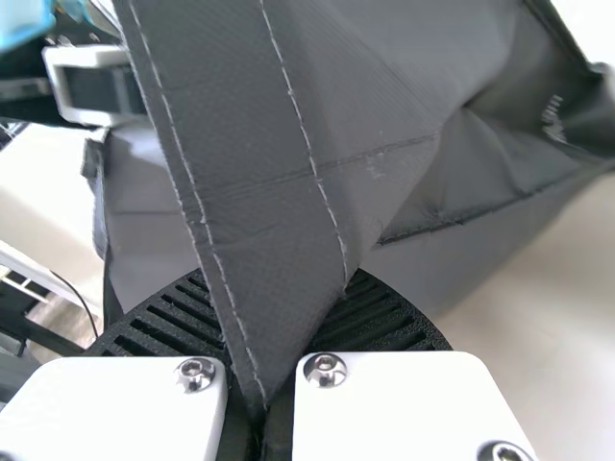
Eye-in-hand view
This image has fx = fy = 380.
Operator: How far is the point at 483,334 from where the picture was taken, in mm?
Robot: It's roughly 359 millimetres from the lens.
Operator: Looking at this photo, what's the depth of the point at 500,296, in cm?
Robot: It's roughly 37.5 centimetres from the lens.
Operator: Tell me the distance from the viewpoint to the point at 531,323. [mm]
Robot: Maybe 341 millimetres.
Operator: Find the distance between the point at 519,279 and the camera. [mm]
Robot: About 374 millimetres.
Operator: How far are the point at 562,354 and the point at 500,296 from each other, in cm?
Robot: Close to 7.7 centimetres.
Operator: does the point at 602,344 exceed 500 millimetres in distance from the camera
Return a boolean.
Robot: false
